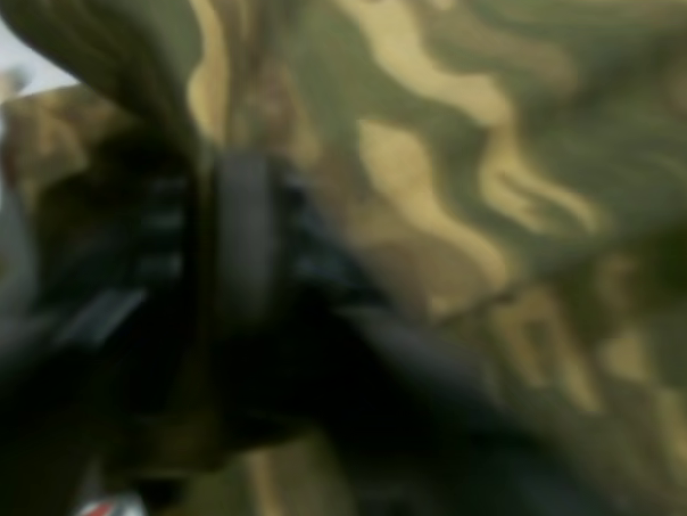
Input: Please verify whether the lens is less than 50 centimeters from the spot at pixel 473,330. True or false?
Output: true
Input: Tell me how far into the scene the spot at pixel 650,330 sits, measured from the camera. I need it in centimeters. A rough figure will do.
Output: 21 centimeters
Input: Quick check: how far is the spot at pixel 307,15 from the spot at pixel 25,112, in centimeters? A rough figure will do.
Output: 9 centimeters
